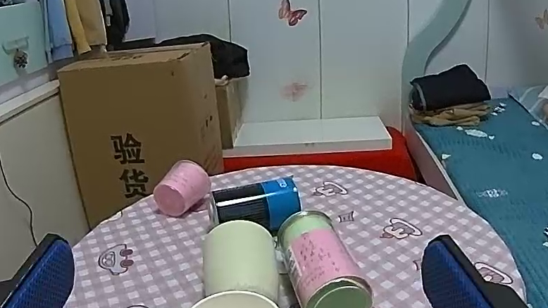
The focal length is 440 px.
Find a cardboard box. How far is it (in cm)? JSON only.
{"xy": [227, 89], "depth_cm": 170.8}
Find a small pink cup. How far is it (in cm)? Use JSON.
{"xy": [184, 188], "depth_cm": 62.3}
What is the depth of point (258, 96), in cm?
200.1
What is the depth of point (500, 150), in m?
1.35
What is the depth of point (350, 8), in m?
1.84
